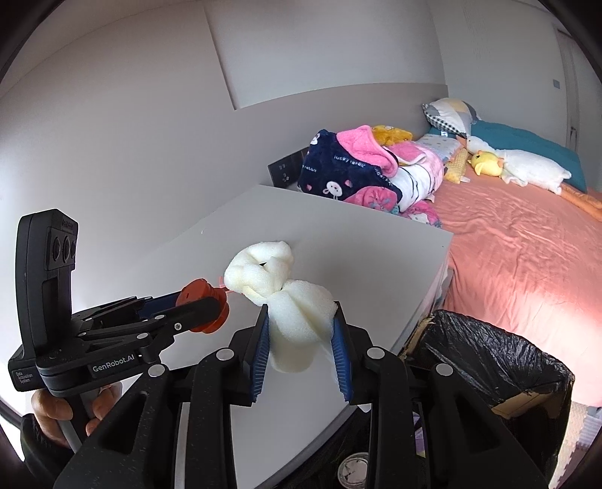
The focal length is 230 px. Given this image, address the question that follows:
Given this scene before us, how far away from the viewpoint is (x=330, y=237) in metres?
0.349

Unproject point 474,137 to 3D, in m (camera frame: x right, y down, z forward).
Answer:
(1.120, -0.748, 1.038)

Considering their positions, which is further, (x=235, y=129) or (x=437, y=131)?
(x=437, y=131)

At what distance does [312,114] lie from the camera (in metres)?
0.638

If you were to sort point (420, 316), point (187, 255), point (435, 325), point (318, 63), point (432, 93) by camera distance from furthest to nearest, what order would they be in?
point (432, 93) → point (318, 63) → point (187, 255) → point (435, 325) → point (420, 316)

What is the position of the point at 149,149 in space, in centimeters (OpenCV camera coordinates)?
(-31.8, -21.8, 37.1)

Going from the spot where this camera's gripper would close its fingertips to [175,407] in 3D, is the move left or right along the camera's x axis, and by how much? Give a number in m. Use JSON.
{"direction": "left", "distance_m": 0.045}

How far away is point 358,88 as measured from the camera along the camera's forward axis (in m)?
0.741

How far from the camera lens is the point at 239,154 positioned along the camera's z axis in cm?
53.0

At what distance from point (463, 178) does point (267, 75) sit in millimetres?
1027

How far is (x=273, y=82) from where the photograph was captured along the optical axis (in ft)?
1.667

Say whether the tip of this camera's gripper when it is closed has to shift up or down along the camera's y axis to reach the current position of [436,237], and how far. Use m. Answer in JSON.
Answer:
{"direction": "up", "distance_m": 0.060}

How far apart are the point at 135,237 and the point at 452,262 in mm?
861

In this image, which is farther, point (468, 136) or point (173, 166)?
point (468, 136)

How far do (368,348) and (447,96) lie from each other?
2.850 meters

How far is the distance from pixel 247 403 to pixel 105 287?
1.762 feet

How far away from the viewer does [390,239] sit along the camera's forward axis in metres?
0.316

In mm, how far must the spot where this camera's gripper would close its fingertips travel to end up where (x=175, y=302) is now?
119

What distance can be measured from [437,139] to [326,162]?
1129mm

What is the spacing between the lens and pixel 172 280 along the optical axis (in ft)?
1.190

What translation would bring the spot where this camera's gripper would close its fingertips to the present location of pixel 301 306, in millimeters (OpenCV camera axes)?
(-1, -12, -23)

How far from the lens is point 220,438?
1.64 inches

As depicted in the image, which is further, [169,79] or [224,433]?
[169,79]

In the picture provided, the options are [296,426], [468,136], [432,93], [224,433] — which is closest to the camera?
[224,433]

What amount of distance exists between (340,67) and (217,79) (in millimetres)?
504

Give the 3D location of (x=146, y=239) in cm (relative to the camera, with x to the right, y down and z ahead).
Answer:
(-34.9, -3.2, 43.6)

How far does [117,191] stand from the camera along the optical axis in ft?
1.160
